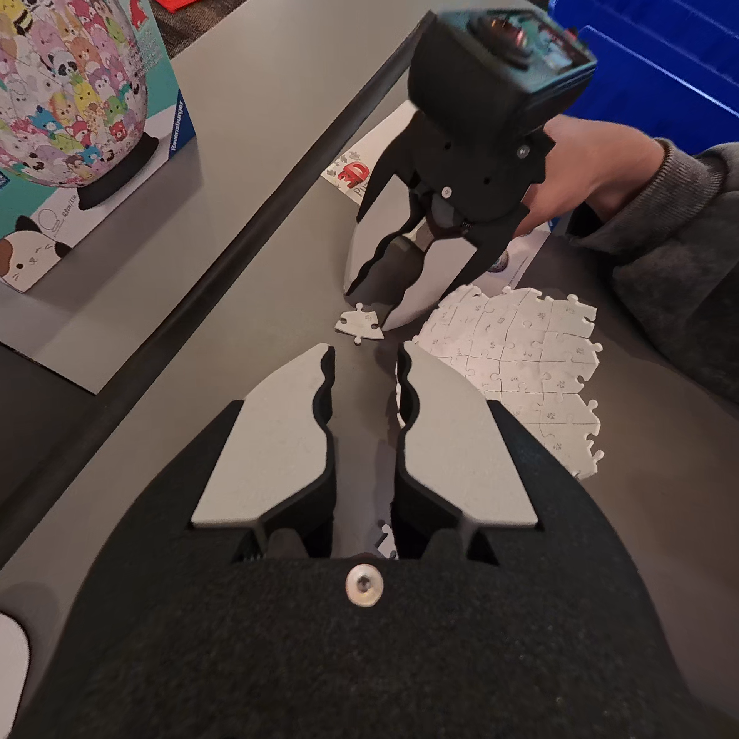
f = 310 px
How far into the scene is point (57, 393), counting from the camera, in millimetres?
207 millimetres.
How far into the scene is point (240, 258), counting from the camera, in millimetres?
256 millimetres.
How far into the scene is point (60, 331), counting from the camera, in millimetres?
218 millimetres.
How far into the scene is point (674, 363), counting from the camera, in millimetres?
306 millimetres.
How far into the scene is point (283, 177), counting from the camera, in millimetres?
284 millimetres.
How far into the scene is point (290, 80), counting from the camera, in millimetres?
315 millimetres.
